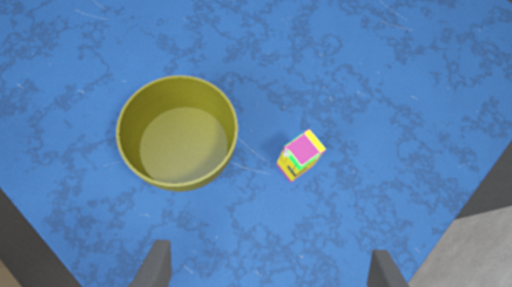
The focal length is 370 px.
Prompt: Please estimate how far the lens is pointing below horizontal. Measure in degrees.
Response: 70

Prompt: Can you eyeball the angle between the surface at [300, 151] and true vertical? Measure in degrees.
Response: 89

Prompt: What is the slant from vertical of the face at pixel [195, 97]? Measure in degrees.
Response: 10

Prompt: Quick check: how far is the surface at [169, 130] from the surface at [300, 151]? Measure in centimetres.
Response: 16.1

